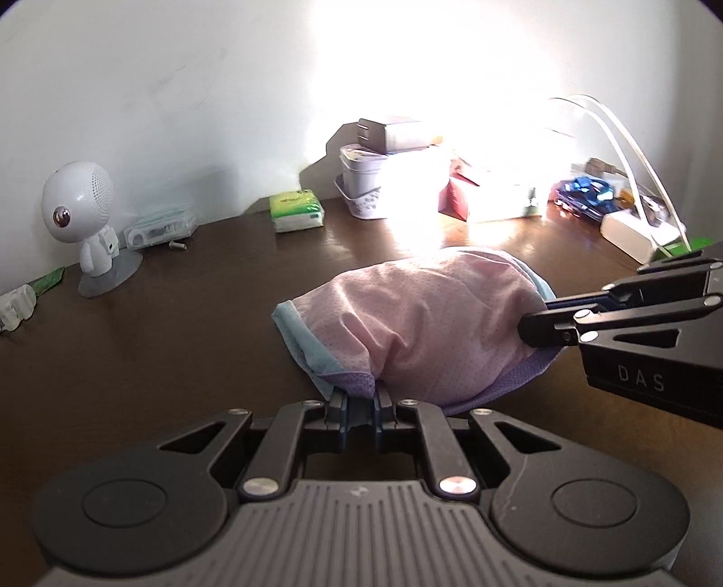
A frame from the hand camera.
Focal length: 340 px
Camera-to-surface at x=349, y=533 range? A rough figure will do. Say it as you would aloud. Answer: Four centimetres.
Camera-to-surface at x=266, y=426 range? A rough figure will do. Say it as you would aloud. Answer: Nine centimetres.
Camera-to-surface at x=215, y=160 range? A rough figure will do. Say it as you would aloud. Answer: Thirty-one centimetres.
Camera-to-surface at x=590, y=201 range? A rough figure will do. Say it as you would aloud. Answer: Thirty-one centimetres.
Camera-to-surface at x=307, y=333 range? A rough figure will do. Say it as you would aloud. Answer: Fifteen centimetres.
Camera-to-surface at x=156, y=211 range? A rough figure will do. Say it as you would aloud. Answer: Thirty-two centimetres.
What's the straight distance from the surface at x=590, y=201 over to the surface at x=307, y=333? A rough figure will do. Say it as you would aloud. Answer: Thirty-five centimetres.
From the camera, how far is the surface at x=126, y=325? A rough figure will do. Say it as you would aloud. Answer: Twenty-two centimetres.
